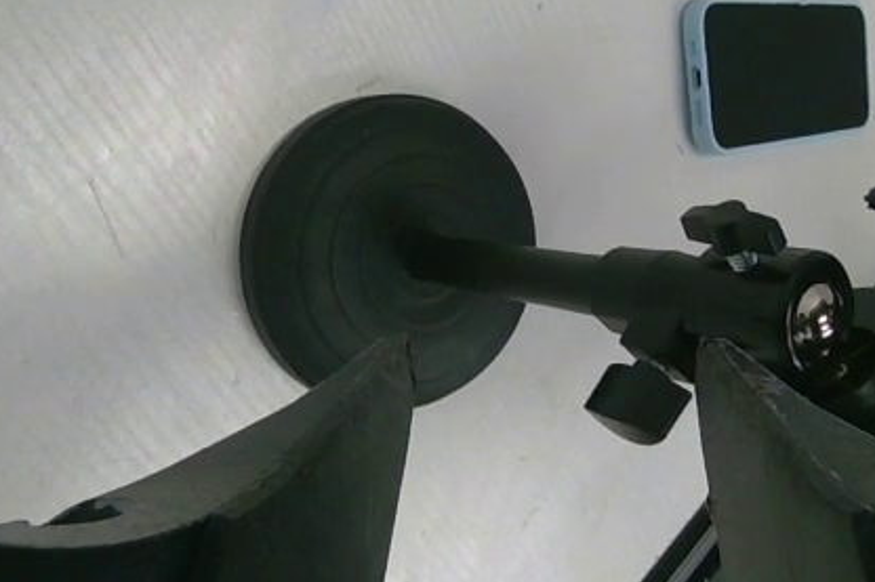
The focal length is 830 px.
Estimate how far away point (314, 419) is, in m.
0.103
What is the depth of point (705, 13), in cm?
38.3
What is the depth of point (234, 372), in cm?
26.4
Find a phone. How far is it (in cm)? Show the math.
Pixel: (775, 68)
Endpoints: (772, 1), (779, 139)
Apparent size = sqrt((779 - 772)**2 + (139 - 1)**2) = 138 px
Actual size ~ 6.9 cm
Distance from the camera = focal length * actual size / apparent size = 830 * 6.9 / 138 = 41.5 cm
